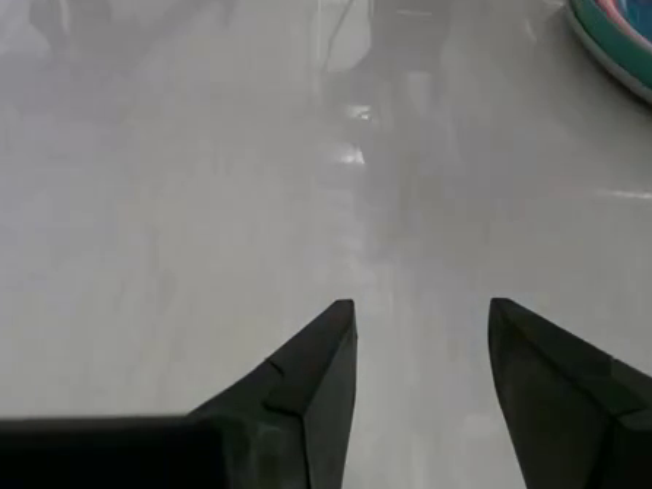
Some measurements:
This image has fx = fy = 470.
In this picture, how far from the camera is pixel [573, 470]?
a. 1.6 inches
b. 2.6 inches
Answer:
b.
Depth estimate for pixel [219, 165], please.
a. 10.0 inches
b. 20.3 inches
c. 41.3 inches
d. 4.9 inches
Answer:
a.
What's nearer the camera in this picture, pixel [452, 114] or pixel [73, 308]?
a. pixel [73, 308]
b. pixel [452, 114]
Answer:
a.
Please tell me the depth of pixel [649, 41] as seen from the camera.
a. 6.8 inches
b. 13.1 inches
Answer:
b.
